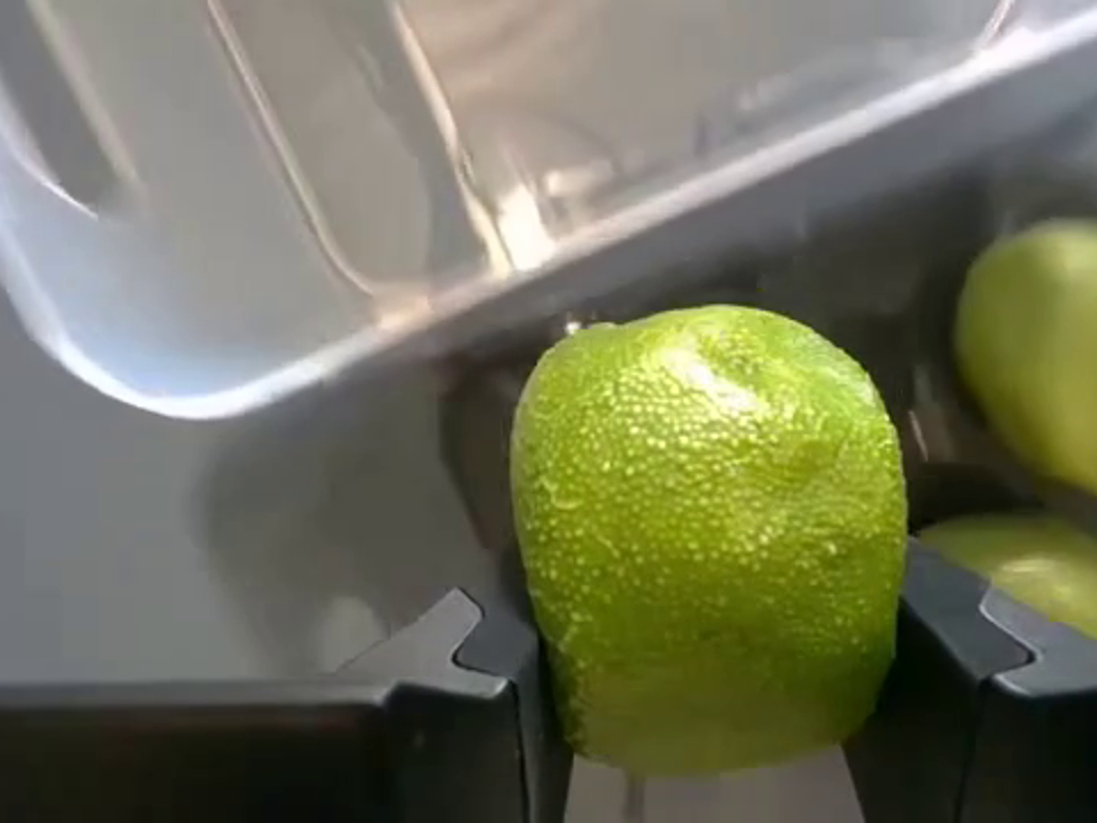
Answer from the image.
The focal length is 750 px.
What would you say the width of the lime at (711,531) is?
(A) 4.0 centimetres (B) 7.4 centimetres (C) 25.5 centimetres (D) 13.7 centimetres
A
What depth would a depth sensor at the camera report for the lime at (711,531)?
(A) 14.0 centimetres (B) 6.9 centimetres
B
